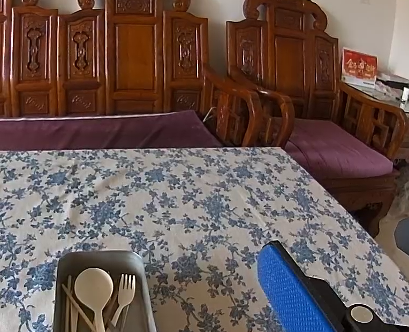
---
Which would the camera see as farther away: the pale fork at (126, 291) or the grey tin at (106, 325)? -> The pale fork
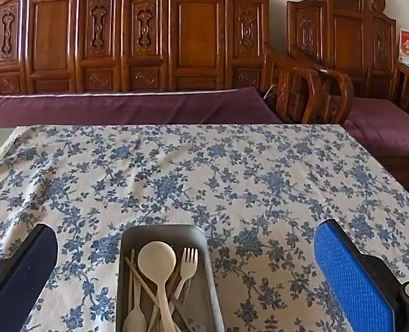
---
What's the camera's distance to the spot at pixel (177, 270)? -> 45.3 cm
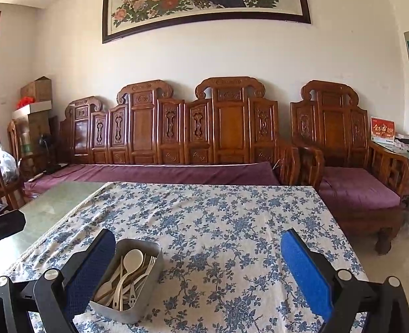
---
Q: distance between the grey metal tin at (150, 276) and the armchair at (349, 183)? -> 116.9 cm
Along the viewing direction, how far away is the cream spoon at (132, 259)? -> 43.8 cm
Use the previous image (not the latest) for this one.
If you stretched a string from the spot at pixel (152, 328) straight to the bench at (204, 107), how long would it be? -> 103.7 cm
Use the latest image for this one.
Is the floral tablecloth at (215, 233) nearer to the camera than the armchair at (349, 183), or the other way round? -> The floral tablecloth
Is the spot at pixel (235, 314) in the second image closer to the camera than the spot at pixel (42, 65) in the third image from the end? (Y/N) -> Y
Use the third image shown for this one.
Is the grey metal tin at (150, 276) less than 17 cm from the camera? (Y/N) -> N
